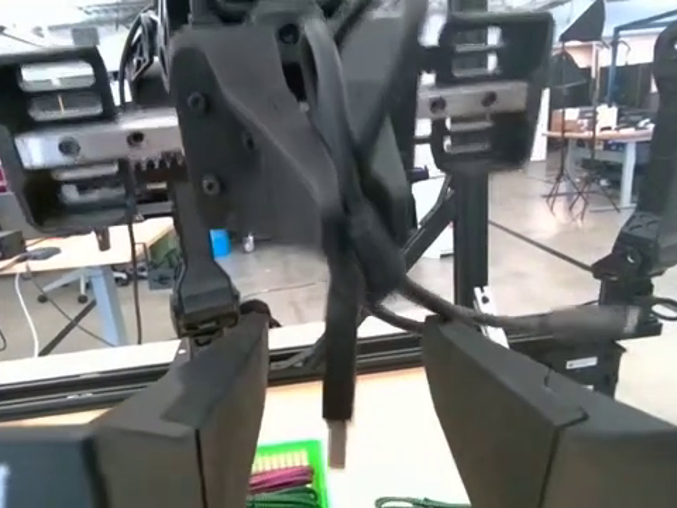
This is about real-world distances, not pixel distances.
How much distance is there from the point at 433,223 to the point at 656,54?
0.340 m

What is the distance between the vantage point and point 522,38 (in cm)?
16.7

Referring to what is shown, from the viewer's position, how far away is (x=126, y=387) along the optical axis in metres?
0.611

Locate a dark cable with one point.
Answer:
[342, 282]

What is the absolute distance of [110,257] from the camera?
5.411 ft

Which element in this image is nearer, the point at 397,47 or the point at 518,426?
the point at 518,426

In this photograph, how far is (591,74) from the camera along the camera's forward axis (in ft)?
14.776

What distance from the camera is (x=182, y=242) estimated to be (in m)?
0.541

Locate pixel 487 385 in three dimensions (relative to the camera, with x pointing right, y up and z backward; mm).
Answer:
(24, -22, -77)

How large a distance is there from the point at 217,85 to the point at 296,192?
0.151 ft

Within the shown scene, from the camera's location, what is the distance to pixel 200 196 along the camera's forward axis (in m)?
0.138

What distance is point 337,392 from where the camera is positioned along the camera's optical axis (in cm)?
10.3

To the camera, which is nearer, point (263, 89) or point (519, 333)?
point (263, 89)

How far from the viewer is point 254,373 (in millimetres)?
86

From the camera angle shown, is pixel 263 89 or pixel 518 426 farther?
pixel 263 89

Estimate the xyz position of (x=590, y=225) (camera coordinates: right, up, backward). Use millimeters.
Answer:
(2232, 257, -4202)

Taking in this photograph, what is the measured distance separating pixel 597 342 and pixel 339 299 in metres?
0.685

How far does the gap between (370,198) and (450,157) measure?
0.106 m
